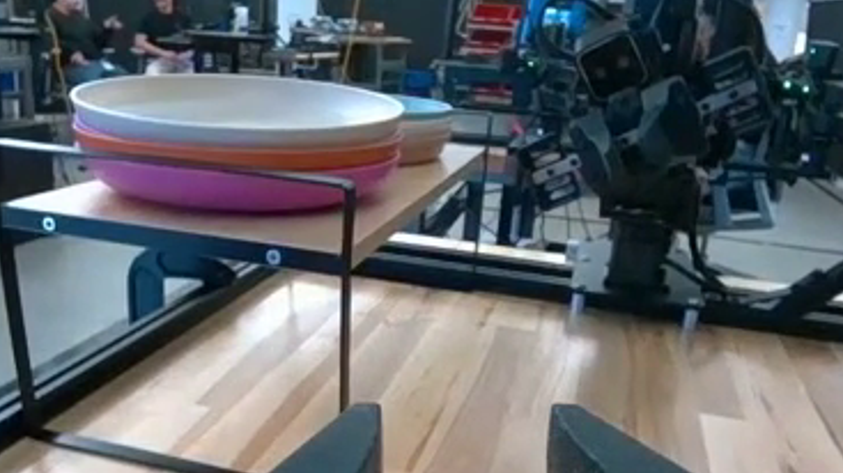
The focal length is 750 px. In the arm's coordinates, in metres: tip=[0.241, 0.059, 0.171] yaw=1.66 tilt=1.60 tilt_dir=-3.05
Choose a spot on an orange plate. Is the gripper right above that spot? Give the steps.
Orange plate: at (343, 157)
Where the gripper would land: below the image
Gap right in the image: about -0.047 m
Gap up in the image: about 0.303 m
Image right, in the arm's axes = (cos(yaw), sin(yaw)) = (cos(1.66), sin(1.66)) = (-0.089, 0.996)
Image up, in the arm's axes = (-sin(yaw), cos(yaw)) = (-0.996, -0.089)
Move = gap right * image right + gap up * image up = -0.047 * (-0.089, 0.996) + 0.303 * (-0.996, -0.089) = (-0.298, -0.074) m
Target = tip + move = (0.241, 0.059) + (-0.298, -0.074) = (-0.057, -0.015) m
Length of the move = sqrt((-0.298)^2 + (-0.074)^2) = 0.307 m
Lined up (within 0.02 m)? 0.307 >= 0.02, so no
